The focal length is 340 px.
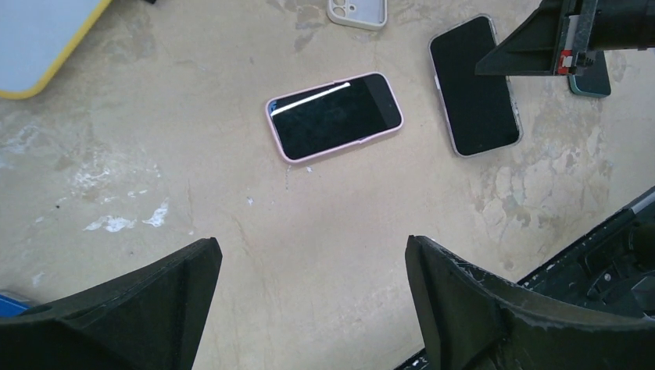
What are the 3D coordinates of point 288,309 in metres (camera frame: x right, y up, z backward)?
(-0.039, -0.124, -0.334)

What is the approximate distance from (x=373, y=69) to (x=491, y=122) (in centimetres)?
15.0

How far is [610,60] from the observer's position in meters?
0.52

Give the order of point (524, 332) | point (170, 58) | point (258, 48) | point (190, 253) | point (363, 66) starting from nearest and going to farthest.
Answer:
1. point (524, 332)
2. point (190, 253)
3. point (170, 58)
4. point (258, 48)
5. point (363, 66)

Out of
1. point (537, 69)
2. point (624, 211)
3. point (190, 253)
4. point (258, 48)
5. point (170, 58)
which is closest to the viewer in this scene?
point (190, 253)

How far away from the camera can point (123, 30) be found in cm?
34.3

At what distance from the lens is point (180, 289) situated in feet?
0.36

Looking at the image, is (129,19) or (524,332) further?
(129,19)

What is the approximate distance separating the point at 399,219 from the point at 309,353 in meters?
0.17

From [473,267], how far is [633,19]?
0.31m

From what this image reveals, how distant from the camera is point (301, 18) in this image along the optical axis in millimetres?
395

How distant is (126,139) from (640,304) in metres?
0.65

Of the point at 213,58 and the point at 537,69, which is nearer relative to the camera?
the point at 537,69

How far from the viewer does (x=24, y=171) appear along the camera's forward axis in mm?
301

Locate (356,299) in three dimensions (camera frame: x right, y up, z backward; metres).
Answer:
(0.030, -0.121, -0.353)

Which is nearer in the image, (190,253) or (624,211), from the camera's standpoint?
(190,253)

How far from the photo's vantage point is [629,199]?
47.5 cm

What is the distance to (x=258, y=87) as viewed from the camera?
1.206 ft

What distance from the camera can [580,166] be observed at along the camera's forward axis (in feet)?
1.52

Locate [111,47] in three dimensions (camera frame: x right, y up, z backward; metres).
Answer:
(-0.217, 0.139, -0.338)

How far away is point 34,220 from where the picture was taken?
0.971 ft

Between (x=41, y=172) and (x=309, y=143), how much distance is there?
24.8cm

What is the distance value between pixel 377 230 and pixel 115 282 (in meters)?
0.30
